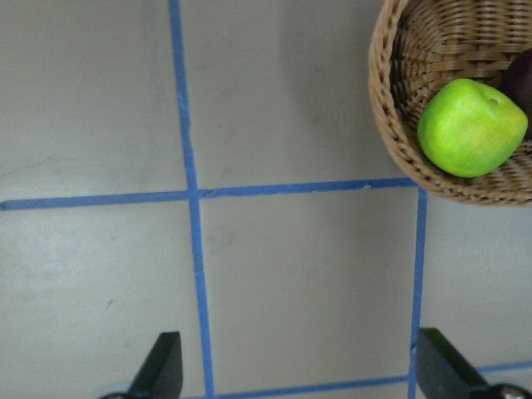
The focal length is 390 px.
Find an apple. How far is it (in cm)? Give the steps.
Pixel: (471, 128)
Opposite edges: (432, 99), (506, 159)
Size in the image = √((506 - 432)² + (159 - 99)²) = 95 px
Physical size ≈ 8.0 cm
Distance from the camera = focal length × physical size / size in the image = 390 × 8.0 / 95 = 32.8 cm
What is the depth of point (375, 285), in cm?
42.4
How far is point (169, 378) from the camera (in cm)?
13.0
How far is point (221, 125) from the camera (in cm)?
36.6
